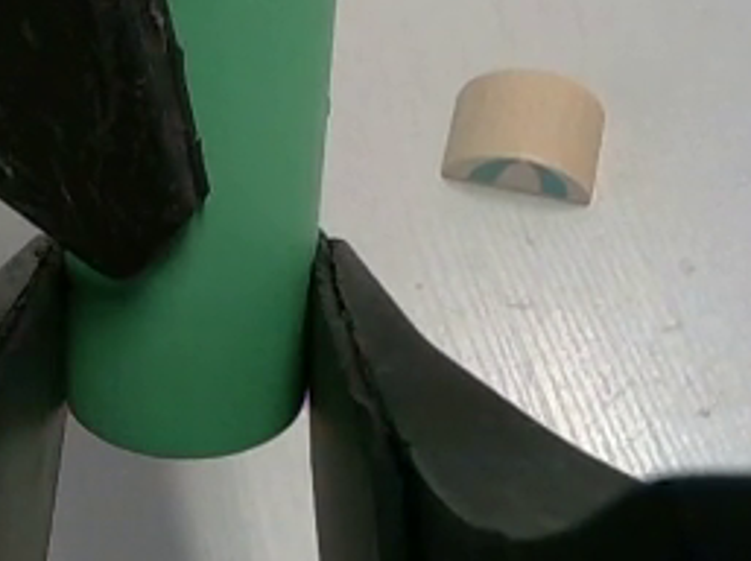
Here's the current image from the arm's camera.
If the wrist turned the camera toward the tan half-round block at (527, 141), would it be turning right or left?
right

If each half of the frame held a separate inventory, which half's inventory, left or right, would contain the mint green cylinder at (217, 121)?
left

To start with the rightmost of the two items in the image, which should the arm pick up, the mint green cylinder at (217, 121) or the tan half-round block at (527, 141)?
the tan half-round block

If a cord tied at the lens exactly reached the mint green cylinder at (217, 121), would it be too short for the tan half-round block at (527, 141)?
yes

